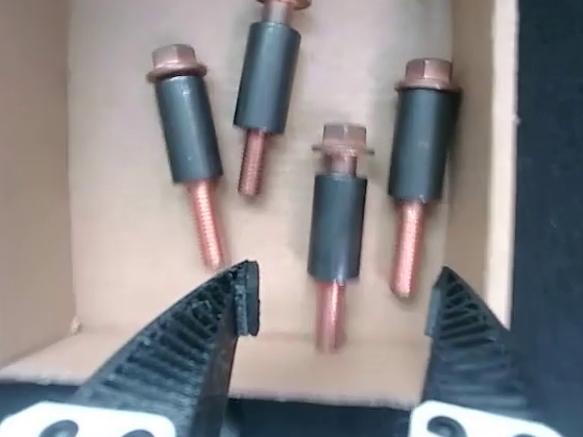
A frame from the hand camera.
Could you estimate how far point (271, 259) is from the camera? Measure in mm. That's 177 mm.
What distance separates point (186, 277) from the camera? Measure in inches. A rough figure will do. Somewhere near 7 in.
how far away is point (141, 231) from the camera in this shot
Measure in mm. Looks like 180 mm.
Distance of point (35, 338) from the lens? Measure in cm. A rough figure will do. I'd estimate 16 cm.
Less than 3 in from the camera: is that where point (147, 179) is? No
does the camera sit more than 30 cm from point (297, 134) No
